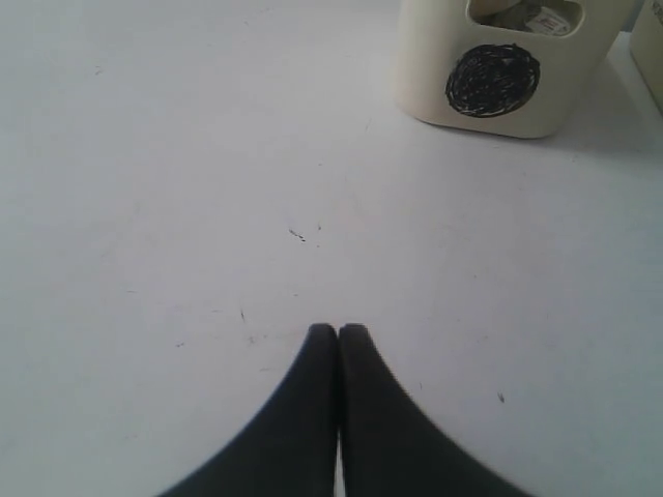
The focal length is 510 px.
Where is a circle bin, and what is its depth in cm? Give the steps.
Location: (474, 71)
Endpoints: (396, 68), (595, 68)
Apparent size = 595 - 396 = 199 px
True size: about 13.7 cm
Distance from the camera = focal length * true size / apparent size = 510 * 13.7 / 199 = 35.1 cm
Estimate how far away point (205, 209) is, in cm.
31.8
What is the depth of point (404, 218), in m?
0.333
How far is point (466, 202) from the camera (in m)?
0.354
